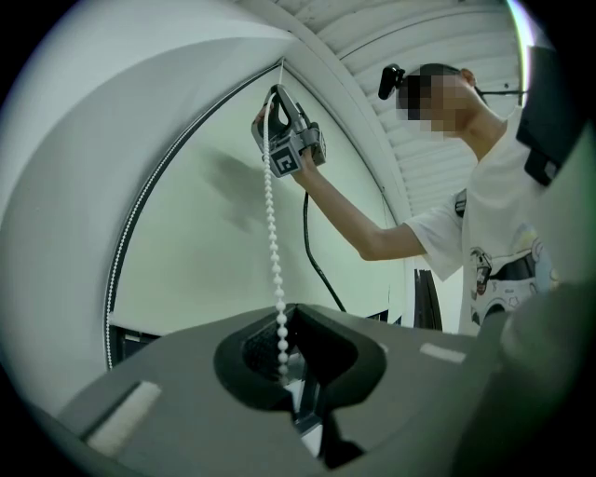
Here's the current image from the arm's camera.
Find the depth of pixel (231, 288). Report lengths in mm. 244 mm
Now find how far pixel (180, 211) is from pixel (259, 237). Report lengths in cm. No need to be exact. 16 cm
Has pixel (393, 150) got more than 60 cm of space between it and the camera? Yes
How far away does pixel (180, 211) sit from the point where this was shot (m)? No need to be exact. 0.20 m
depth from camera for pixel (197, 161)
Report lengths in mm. 229 mm
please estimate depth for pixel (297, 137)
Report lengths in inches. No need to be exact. 9 in
